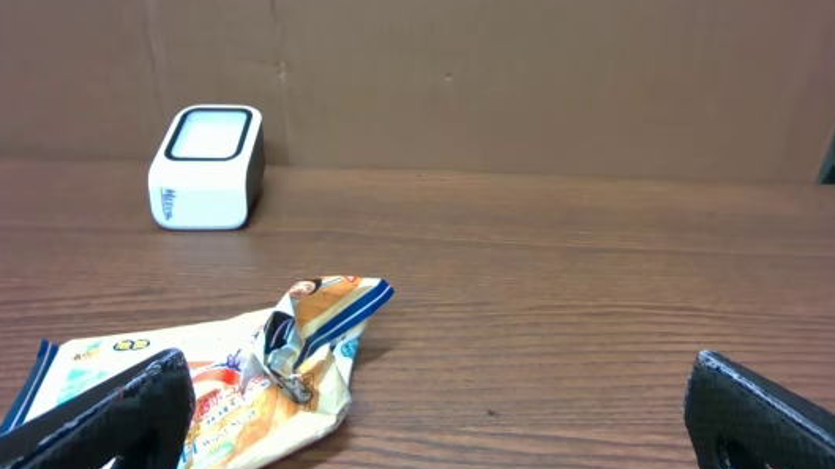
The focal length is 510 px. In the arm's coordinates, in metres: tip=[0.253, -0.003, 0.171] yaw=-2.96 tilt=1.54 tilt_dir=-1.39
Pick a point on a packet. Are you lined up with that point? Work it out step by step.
Packet: pixel (270, 357)
Where the gripper would land if lowered vertically: below the picture
Error right in the picture ≈ -0.085 m
Error up in the picture ≈ 0.137 m
Picture right, in the arm's axes = (cos(yaw), sin(yaw)) = (cos(-2.96), sin(-2.96)) = (-0.984, -0.181)
Picture up, in the arm's axes = (-sin(yaw), cos(yaw)) = (0.181, -0.984)
Move = error right * picture right + error up * picture up = -0.085 * (-0.984, -0.181) + 0.137 * (0.181, -0.984) = (0.108, -0.119) m
New position = tip + move = (0.253, -0.003) + (0.108, -0.119) = (0.361, -0.122) m
Length of the move = sqrt(0.108^2 + (-0.119)^2) = 0.161 m
Lined up (within 0.02 m)? 0.161 >= 0.02, so no
